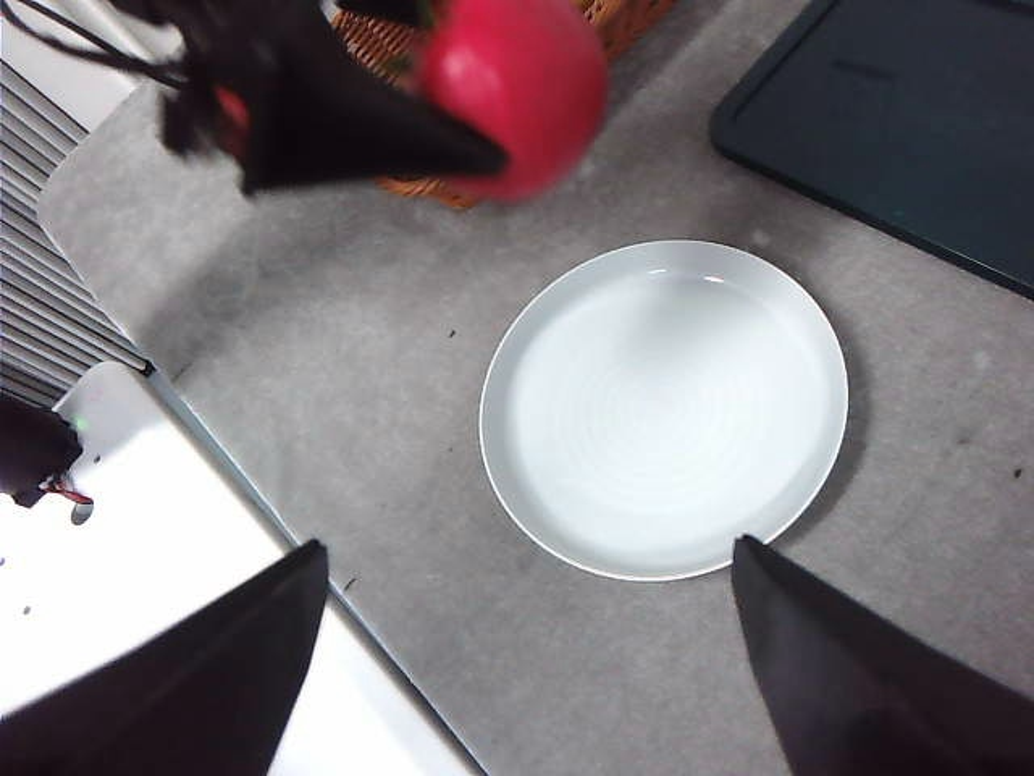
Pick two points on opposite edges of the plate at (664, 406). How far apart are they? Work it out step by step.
True span ≈ 18.5 cm
Edges: (499, 502), (825, 317)
Apparent span = sqrt((825 - 499)^2 + (502 - 317)^2) = 375 px
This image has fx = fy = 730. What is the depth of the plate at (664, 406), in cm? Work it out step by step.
Distance = focal length * true span / apparent span = 730 * 18.5 / 375 = 36.0 cm
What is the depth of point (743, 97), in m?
0.438
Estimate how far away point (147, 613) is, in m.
0.445
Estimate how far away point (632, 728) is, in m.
0.326
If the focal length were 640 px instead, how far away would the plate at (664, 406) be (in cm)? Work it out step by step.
Distance = focal length * true span / apparent span = 640 * 18.5 / 375 = 31.6 cm
